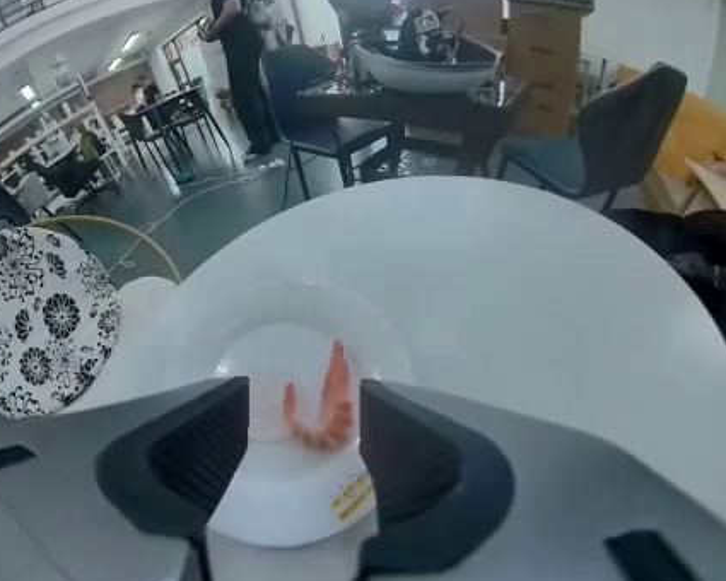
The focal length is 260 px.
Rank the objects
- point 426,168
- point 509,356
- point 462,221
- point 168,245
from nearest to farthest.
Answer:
point 509,356 < point 462,221 < point 426,168 < point 168,245

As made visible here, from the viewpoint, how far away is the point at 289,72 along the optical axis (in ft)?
2.866

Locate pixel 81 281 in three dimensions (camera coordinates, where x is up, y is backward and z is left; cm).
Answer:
(-0.1, -35.6, 60.8)

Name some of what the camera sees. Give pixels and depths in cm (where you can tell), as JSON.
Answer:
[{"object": "white plate", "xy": [270, 503]}, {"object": "small orange-pink shrimp", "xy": [327, 402]}, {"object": "round white table", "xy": [526, 287], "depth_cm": 20.7}]

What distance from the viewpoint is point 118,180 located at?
2.266 meters

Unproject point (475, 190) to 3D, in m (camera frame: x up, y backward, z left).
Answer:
(0.100, -0.254, -0.121)

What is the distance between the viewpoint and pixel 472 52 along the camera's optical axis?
1.614ft

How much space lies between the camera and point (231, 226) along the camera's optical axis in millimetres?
1429

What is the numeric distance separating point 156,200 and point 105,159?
1760 mm

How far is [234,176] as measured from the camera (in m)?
1.782

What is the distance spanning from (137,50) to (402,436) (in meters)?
6.854

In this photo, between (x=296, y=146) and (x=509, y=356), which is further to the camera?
(x=296, y=146)

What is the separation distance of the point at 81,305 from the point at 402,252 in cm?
64.8

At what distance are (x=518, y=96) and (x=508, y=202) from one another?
0.516 meters

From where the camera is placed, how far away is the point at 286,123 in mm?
971

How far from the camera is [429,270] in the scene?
0.729 ft

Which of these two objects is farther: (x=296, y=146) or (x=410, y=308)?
(x=296, y=146)

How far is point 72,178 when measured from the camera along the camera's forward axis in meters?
1.568
